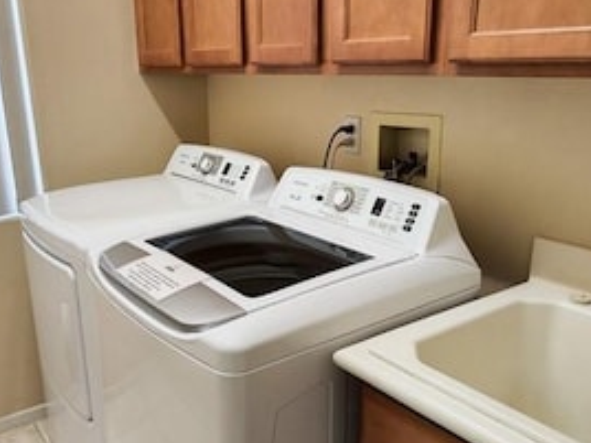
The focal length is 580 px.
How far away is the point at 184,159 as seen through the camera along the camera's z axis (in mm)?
2280

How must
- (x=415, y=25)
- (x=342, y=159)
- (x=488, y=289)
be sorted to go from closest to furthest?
(x=415, y=25)
(x=488, y=289)
(x=342, y=159)

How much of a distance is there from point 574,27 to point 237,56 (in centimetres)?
100

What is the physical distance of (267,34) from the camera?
1.59 m

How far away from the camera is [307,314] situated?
3.54ft

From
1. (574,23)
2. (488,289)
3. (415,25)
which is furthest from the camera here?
(488,289)

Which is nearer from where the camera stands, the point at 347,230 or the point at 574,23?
the point at 574,23

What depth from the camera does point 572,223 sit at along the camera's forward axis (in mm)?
1354

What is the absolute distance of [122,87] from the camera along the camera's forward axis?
232 cm

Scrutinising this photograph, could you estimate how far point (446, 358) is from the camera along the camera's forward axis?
1148 millimetres

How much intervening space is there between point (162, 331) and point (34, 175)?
4.66 ft

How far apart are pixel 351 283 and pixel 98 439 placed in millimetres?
1018

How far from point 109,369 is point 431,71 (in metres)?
1.02

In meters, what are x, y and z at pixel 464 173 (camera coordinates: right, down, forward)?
(0.45, -0.13, 1.56)

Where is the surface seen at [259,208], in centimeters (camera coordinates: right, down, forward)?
(-12, -4, 179)

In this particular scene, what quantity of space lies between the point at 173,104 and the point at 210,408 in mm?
1706

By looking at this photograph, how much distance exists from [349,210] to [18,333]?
5.02 feet

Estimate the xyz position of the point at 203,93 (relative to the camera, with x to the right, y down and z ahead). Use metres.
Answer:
(-0.41, -0.56, 2.55)

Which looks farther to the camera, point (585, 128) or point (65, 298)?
point (65, 298)

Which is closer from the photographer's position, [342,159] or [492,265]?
[492,265]

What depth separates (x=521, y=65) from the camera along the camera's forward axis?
1.06 m

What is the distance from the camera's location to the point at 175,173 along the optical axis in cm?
229

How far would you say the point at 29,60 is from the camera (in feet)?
6.92
